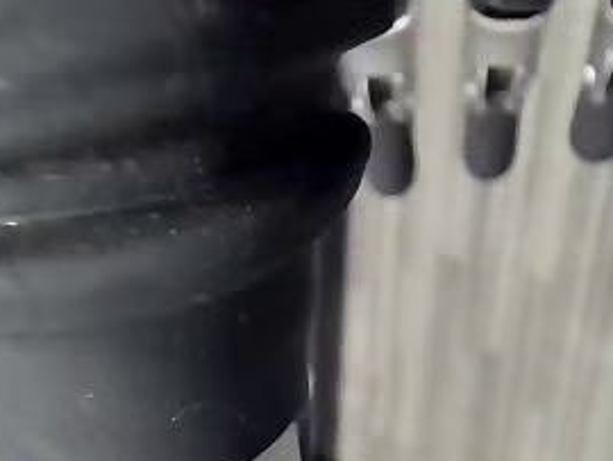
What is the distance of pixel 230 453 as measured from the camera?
6.8cm

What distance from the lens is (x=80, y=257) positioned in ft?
0.18

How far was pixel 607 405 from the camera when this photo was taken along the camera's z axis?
0.64m

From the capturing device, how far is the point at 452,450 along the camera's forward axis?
2.636 ft

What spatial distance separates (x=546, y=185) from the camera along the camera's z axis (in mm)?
634

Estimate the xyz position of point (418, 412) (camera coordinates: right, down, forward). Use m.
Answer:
(0.139, 0.224, 0.829)

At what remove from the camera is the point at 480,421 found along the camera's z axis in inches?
30.03

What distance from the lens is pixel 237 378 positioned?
0.07 m

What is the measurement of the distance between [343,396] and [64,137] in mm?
898

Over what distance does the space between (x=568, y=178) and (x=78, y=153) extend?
0.62m

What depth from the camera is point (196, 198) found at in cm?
5.7

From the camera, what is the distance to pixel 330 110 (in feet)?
0.21

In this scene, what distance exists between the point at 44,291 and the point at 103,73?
1.7cm

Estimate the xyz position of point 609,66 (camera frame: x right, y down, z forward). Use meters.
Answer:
(0.063, -0.034, 0.134)

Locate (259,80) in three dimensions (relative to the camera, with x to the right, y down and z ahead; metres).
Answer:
(-0.003, -0.012, 0.057)

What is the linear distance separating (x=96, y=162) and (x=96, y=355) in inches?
0.63
